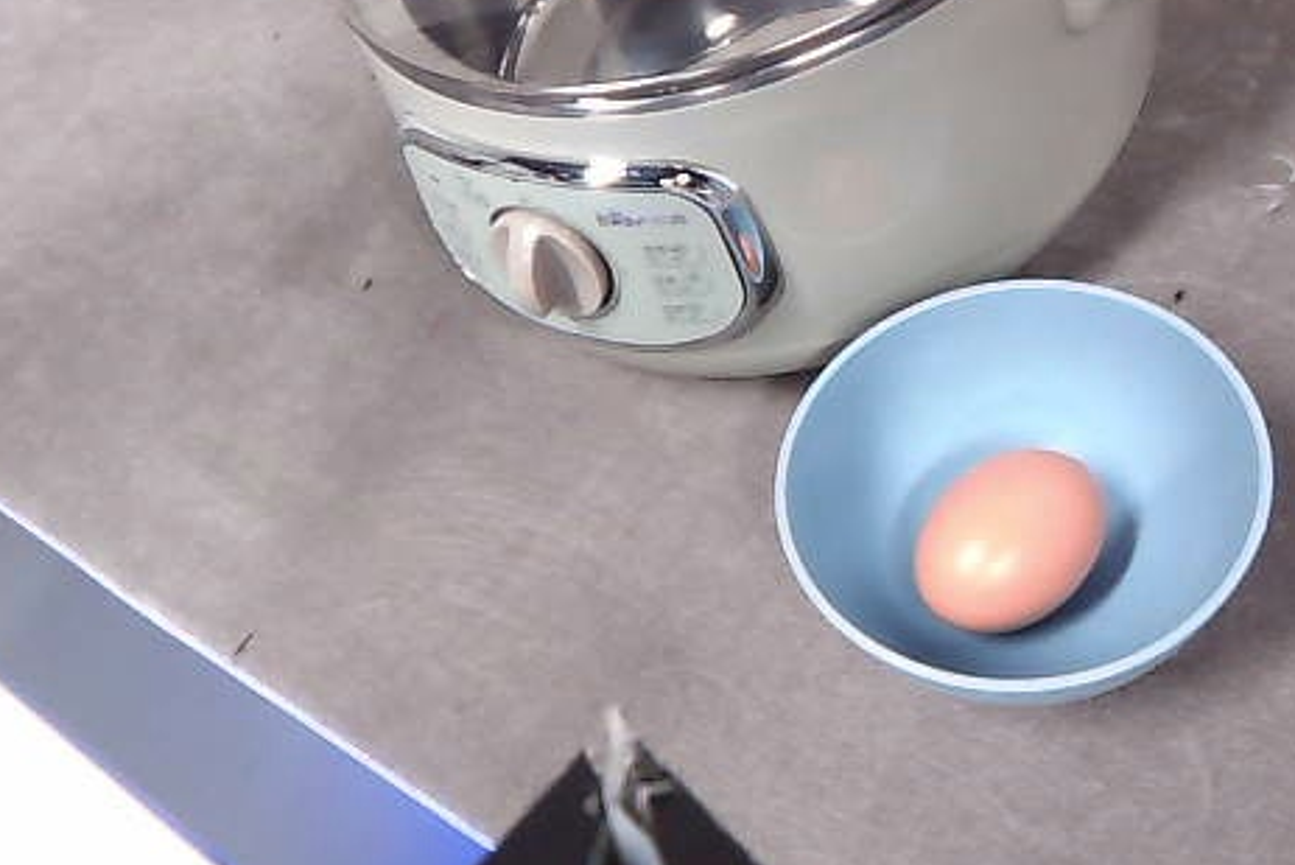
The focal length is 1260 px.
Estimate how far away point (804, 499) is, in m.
0.351
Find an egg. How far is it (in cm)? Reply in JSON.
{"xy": [1016, 533], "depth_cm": 33.2}
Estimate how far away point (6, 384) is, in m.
0.544
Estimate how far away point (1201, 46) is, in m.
0.435
